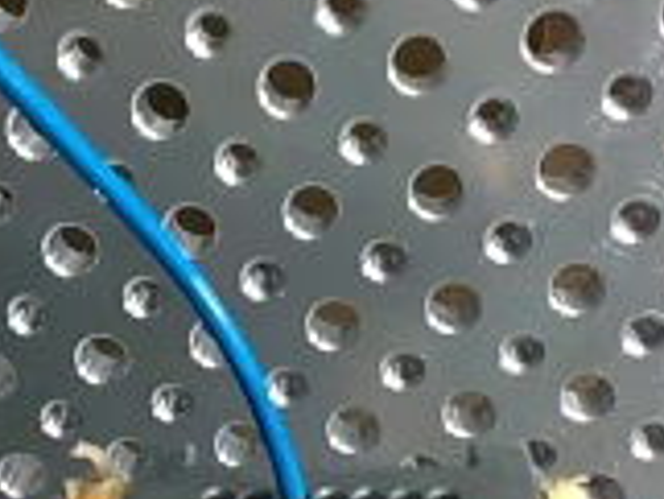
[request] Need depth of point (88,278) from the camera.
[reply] 20.4 centimetres
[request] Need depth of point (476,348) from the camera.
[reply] 20.6 centimetres
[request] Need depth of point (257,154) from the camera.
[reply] 19.6 centimetres
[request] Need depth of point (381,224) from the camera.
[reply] 19.9 centimetres
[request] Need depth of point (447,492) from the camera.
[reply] 12.7 centimetres
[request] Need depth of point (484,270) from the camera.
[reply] 20.1 centimetres
